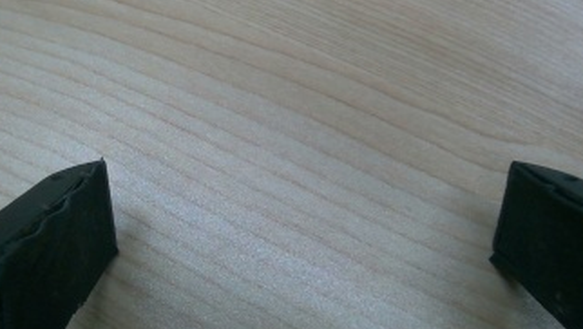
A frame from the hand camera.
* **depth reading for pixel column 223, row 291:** 9.4 cm
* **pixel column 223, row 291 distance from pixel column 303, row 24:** 8.6 cm
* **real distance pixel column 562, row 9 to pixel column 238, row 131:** 11.7 cm
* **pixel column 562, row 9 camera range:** 13.5 cm
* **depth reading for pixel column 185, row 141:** 10.9 cm
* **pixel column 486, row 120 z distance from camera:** 11.5 cm
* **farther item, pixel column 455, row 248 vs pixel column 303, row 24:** pixel column 303, row 24
